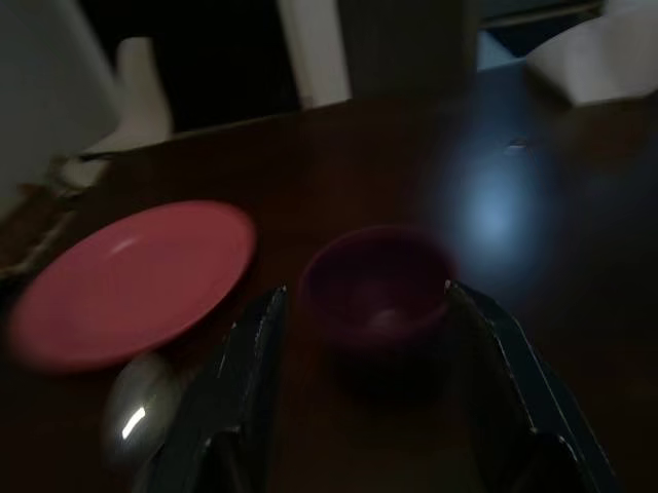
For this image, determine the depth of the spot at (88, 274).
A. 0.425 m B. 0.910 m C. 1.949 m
A

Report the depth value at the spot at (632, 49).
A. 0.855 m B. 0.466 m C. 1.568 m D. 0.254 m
B

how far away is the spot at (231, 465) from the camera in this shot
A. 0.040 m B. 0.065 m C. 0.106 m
B

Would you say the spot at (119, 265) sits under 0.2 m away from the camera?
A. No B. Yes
A

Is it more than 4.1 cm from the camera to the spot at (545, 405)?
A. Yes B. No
A

